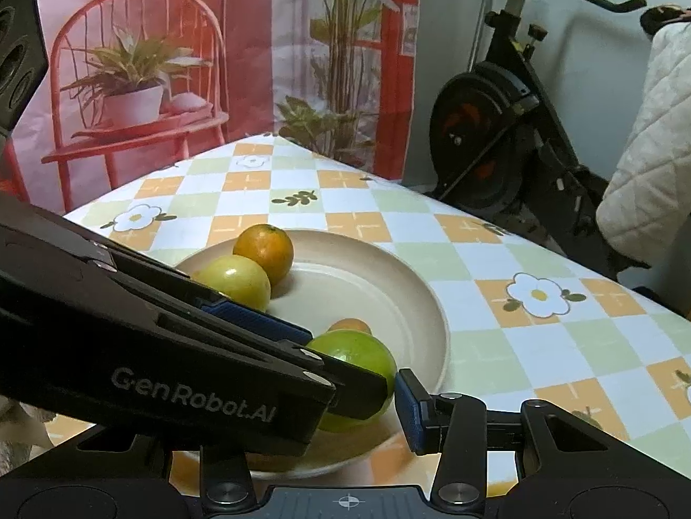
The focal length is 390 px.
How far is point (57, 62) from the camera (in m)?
0.570
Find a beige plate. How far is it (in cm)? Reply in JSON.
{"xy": [340, 277], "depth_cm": 28.8}
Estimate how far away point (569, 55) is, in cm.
95.9
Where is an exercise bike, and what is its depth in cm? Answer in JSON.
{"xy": [500, 149], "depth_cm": 104.1}
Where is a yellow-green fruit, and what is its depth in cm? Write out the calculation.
Position in the image: (234, 275)
Endpoints: (210, 263), (270, 294)
Size in the image = sqrt((270 - 210)**2 + (294 - 263)**2) = 68 px
Physical size ~ 4.2 cm
Depth = focal length * physical size / size in the image = 390 * 4.2 / 68 = 24.1 cm
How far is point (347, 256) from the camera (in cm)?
29.1
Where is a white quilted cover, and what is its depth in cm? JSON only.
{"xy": [667, 159], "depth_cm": 44.4}
